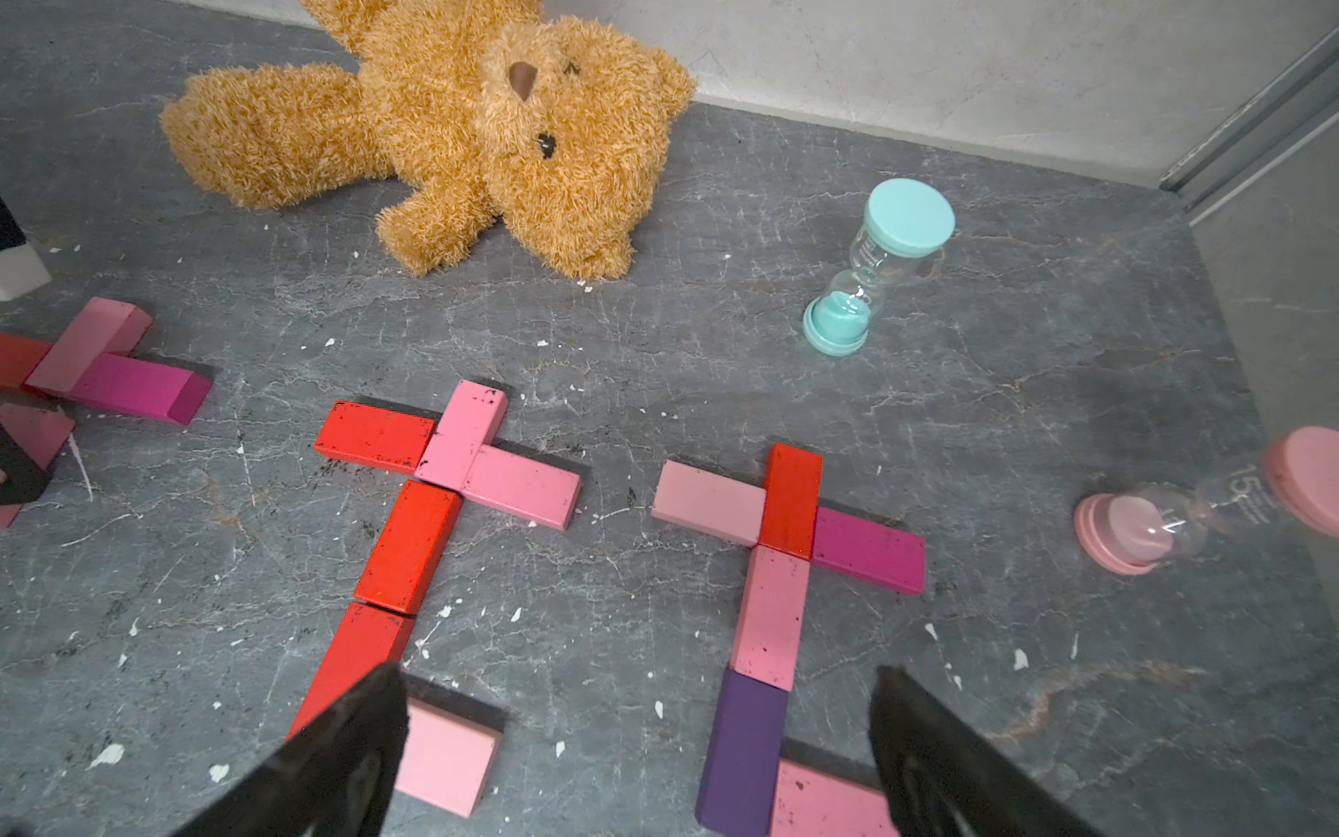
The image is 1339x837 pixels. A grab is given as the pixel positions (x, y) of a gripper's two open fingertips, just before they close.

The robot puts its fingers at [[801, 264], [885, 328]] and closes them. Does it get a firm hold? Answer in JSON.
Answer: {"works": false, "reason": "misses"}

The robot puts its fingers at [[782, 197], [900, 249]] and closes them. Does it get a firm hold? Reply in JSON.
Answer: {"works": false, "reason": "finger_hits_object"}

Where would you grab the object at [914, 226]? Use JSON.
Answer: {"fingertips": [[832, 225], [936, 287]]}

